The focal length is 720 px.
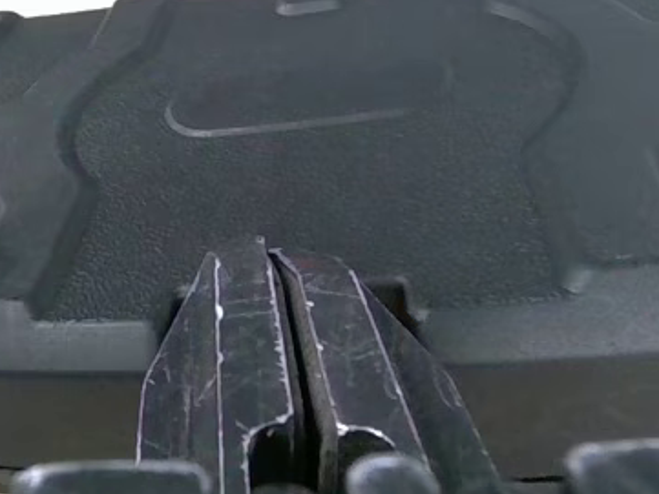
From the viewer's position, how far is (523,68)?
0.149 metres

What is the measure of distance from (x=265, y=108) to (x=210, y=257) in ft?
0.192

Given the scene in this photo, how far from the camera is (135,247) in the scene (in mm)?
122

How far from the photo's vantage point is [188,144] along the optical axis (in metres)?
0.145

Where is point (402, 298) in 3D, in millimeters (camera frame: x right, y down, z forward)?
(10, 7, 109)

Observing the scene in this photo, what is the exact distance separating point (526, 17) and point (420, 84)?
0.031 meters

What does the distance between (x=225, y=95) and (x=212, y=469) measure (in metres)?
0.112

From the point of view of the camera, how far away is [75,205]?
13.2 centimetres

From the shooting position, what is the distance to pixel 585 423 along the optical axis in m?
0.112

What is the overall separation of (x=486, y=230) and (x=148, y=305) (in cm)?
5.4

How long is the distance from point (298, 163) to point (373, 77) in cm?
3.2

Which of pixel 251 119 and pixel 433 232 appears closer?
pixel 433 232

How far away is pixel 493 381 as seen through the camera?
0.348 ft

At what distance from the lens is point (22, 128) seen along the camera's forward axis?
0.155 m

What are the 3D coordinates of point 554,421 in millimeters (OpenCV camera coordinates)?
(33, 26, 112)

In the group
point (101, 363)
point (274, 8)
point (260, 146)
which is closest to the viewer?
point (101, 363)

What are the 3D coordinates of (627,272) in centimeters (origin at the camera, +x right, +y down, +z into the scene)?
(4.1, 0.4, 10.7)

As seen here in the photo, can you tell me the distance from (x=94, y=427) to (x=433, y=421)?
7.2 cm

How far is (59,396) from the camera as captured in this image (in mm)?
112

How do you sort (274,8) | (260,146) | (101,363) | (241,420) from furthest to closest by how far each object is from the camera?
(274,8)
(260,146)
(101,363)
(241,420)

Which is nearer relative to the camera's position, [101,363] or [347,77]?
[101,363]

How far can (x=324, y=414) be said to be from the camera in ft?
0.207

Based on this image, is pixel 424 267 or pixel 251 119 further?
pixel 251 119
